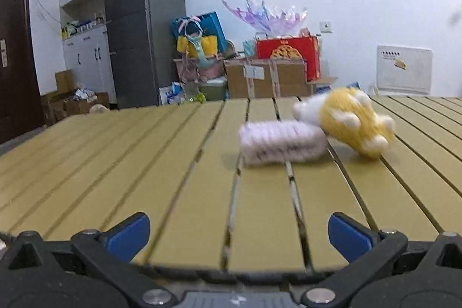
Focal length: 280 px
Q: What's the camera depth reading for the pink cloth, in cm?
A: ~30.9 centimeters
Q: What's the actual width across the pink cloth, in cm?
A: ~4.8 centimeters
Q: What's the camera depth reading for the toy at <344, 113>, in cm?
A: ~28.3 centimeters
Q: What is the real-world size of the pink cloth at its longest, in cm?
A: ~9.9 centimeters
